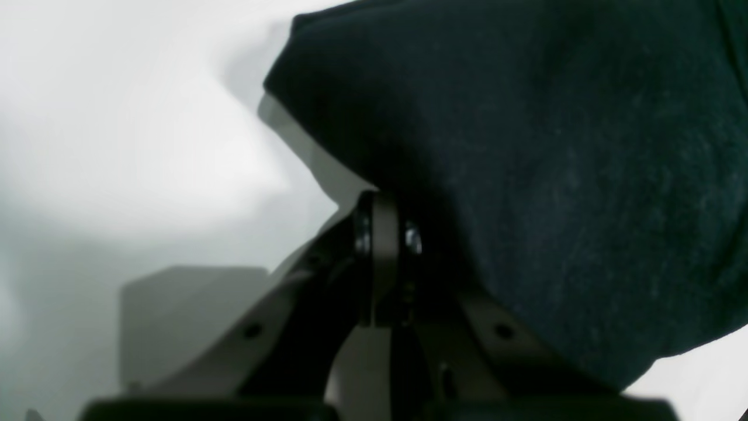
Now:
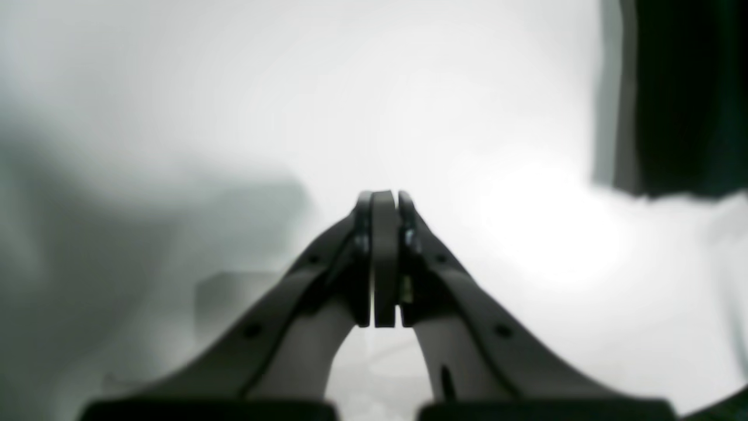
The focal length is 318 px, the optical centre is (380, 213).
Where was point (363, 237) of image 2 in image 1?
on the gripper
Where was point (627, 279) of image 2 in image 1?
out of view
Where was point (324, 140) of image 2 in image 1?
out of view
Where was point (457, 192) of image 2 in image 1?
out of view
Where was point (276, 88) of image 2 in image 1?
out of view
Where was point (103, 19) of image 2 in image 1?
out of view
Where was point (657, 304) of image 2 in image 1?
out of view
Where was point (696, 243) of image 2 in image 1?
out of view
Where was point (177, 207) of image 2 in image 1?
out of view
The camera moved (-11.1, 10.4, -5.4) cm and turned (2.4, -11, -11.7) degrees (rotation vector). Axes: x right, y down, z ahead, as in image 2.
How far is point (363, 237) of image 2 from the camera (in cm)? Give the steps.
In image 1: it moves with the camera, so can't triangulate
Estimated depth ~ 9.3 cm
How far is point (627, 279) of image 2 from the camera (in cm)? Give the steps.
In image 1: out of view, so can't triangulate
Estimated depth ~ 16.2 cm
